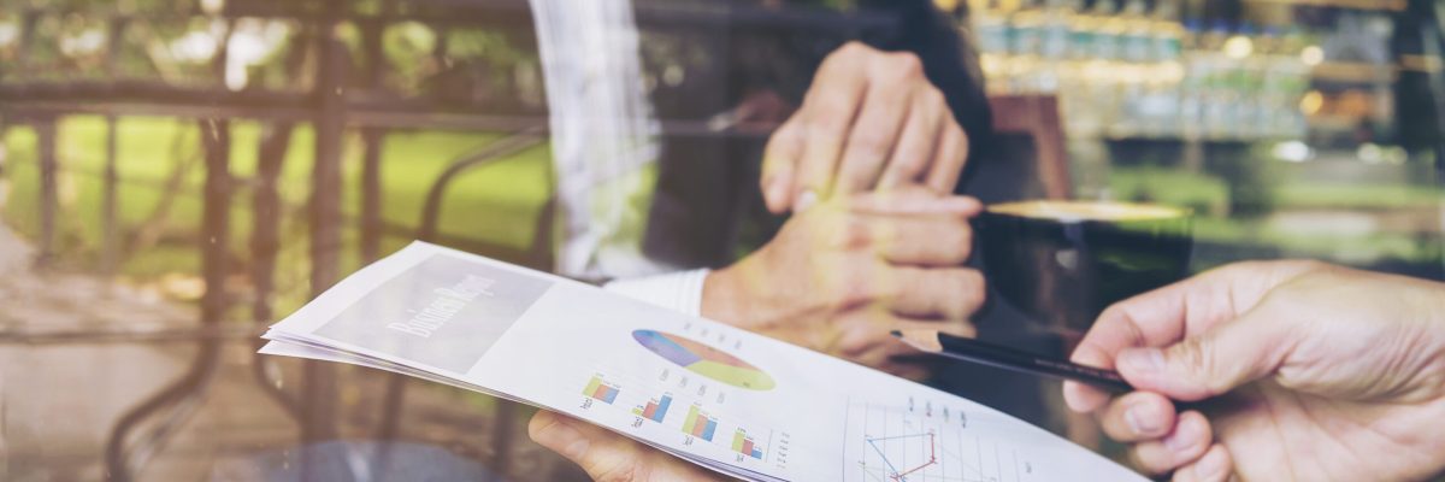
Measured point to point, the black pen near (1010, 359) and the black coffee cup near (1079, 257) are 13.3 cm apart.
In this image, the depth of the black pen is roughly 55.7 cm.
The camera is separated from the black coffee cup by 66.6 cm.
